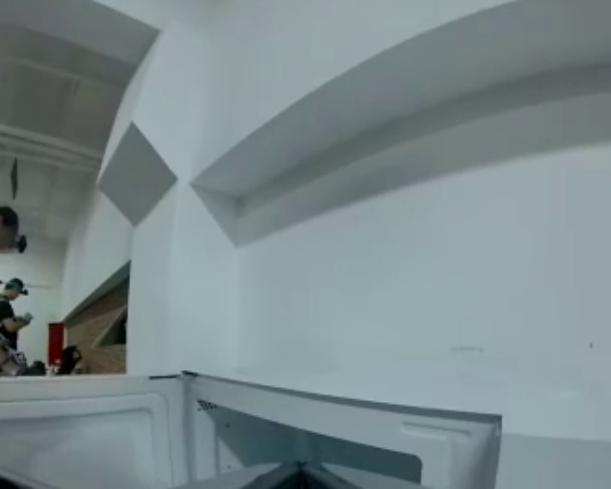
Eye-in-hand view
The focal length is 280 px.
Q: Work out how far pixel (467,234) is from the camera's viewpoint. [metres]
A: 0.417 metres
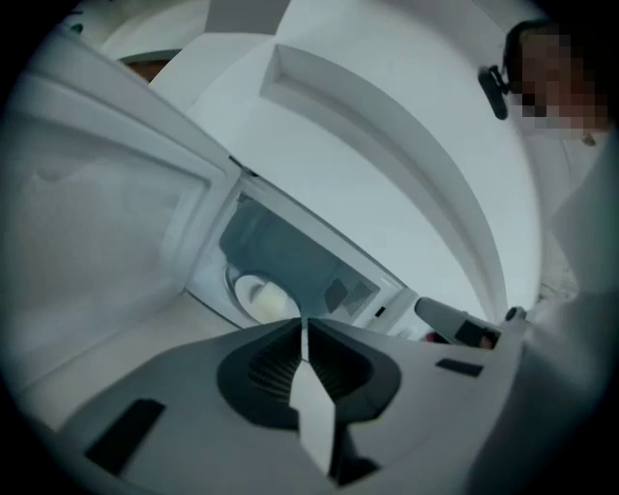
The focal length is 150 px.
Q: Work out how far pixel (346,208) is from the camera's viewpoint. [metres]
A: 0.494 metres
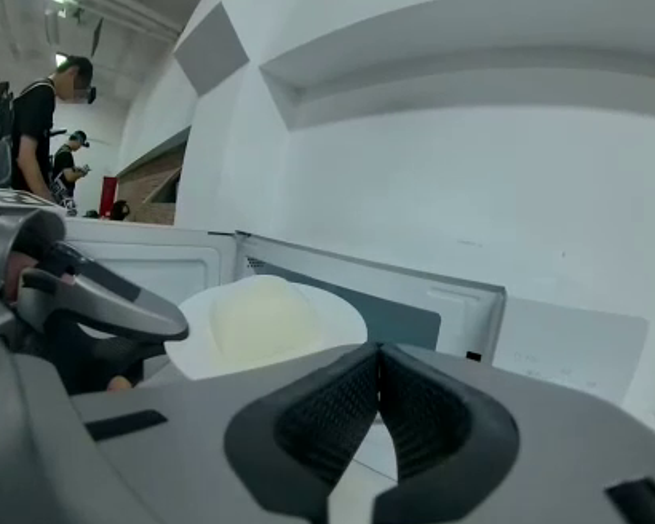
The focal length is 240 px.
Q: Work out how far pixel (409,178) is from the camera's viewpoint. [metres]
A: 0.471 metres
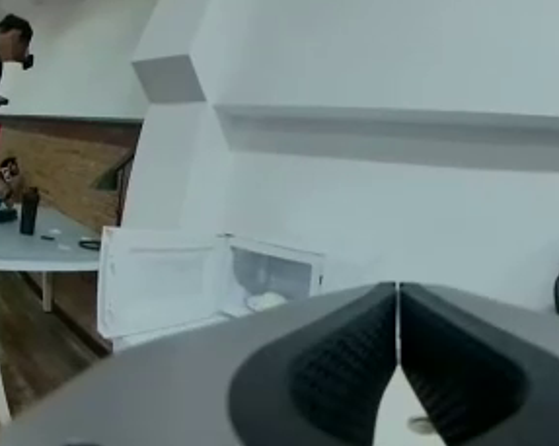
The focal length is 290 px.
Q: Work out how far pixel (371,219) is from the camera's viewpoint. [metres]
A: 1.025 metres
